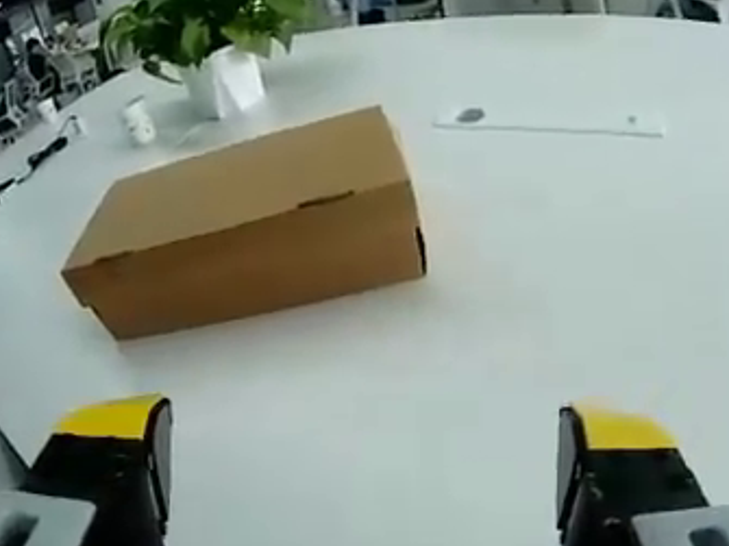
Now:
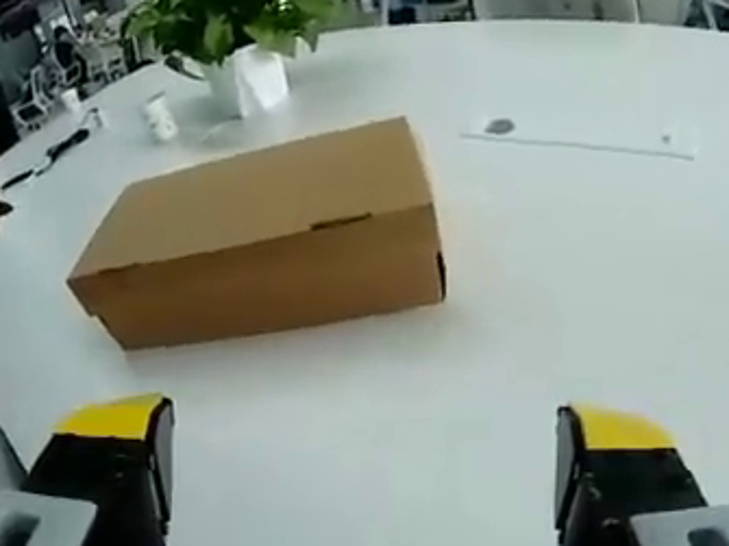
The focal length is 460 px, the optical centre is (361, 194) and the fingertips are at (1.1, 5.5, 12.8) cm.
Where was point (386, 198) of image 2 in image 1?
[367, 178]
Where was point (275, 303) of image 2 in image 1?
[263, 285]
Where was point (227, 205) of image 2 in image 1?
[214, 193]
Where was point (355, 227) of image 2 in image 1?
[339, 205]
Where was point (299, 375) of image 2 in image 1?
[288, 355]
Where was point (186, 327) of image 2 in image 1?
[177, 314]
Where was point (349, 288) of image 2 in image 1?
[332, 268]
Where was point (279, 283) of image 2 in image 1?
[266, 266]
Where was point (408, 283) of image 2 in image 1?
[388, 261]
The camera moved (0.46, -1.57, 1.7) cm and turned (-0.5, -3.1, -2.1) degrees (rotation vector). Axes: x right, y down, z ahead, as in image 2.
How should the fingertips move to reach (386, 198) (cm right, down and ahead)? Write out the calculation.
Match in image 1: (367, 178)
Lens distortion: small
With the camera's turn undone = (367, 178) rotated by (0.5, 3.1, 2.1) degrees = (393, 175)
Disparity in y = 175 - 198 = -23 px
Pixels from centre = 175 - 194 = -19 px
Depth = (focal length · move down - pixels from centre · move ahead) / disparity = (460 · (-1.57) - (-19) · 1.7) / (-23) = (-722.2 - (-32.3)) / (-23) = -689.9 / (-23) = 30.0 cm
Right of the camera = (x - centre x) · depth / focal length = (386 - 361) · 30.0 / 460 = 1.6 cm
Down from the camera = (y - centre y) · depth / focal length = (198 - 194) · 30.0 / 460 = 0.3 cm
From the fingertips = (right, down, depth) - fingertips = (1.6, 0.3, 30.0) - (1.1, 5.5, 12.8) = (0.5, -5.2, 17.2) cm
Between the fingers? no
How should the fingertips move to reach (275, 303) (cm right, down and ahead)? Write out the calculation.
Match in image 1: (263, 285)
Lens distortion: small
With the camera's turn undone = (263, 285) rotated by (0.5, 3.1, 2.1) degrees = (286, 277)
Disparity in y = 277 - 303 = -26 px
Pixels from centre = 277 - 194 = 83 px
Depth = (focal length · move down - pixels from centre · move ahead) / disparity = (460 · (-1.57) - 83 · 1.7) / (-26) = (-722.2 - 141.1) / (-26) = -863.3 / (-26) = 33.2 cm
Right of the camera ≈ -6.4 cm
Down from the camera ≈ 8.1 cm
From the fingertips = (right, down, depth) - fingertips = (-6.4, 8.1, 33.2) - (1.1, 5.5, 12.8) = (-7.5, 2.6, 20.4) cm
Between the fingers? no
